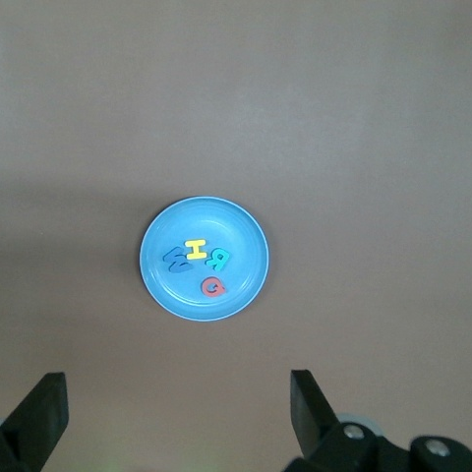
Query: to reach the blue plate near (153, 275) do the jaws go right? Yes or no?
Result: no
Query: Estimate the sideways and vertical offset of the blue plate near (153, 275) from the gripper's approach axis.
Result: Move the gripper 0.065m left and 0.050m down.
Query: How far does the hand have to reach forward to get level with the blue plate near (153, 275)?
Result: 0.430m ahead.
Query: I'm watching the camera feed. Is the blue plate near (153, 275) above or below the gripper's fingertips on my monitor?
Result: The blue plate near (153, 275) appears above the gripper's fingertips in the photo.
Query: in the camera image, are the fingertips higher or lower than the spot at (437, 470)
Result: The fingertips are higher in the camera image.
